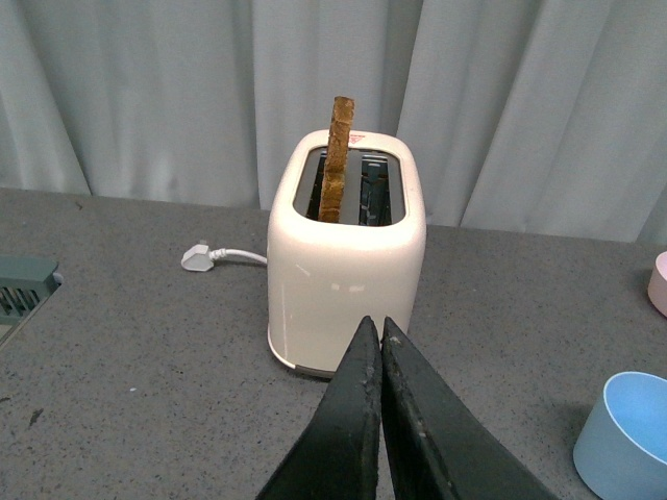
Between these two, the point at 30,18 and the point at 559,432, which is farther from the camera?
the point at 30,18

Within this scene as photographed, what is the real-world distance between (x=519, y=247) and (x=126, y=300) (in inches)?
20.45

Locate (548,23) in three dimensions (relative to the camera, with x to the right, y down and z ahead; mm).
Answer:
(234, -253, 447)

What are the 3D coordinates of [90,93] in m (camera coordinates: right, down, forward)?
(-0.336, -0.226, 0.571)

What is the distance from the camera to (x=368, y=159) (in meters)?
0.424

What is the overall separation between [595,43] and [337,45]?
0.290 metres

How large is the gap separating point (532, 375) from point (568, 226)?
299 millimetres

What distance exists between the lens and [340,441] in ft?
0.205

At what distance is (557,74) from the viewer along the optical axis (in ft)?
1.571

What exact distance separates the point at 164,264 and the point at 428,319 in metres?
0.330

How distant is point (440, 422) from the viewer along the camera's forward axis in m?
0.066

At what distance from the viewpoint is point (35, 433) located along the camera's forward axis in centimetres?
33.7

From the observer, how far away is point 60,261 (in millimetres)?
517

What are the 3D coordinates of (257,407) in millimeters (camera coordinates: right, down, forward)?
(-66, 134, 366)

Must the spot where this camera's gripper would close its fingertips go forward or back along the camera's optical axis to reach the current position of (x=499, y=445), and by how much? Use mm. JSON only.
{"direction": "back", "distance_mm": 39}

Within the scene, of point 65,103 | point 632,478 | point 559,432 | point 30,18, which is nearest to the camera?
point 632,478

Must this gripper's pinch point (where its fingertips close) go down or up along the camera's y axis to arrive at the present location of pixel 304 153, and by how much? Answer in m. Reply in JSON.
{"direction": "up", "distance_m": 0.122}

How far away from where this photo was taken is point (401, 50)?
20.13 inches

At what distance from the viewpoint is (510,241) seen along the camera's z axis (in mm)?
605

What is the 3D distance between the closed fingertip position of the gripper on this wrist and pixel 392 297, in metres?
0.232

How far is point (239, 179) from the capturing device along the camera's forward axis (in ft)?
2.044

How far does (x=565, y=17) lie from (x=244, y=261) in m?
0.459

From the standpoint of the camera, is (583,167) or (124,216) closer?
(583,167)

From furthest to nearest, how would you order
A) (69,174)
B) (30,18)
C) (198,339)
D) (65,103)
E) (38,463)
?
(69,174), (65,103), (30,18), (198,339), (38,463)

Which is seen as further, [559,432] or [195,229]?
[195,229]

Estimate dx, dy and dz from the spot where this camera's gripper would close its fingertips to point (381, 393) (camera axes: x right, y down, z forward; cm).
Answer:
(0.1, 0.6, -1.8)

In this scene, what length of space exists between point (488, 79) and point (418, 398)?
532mm
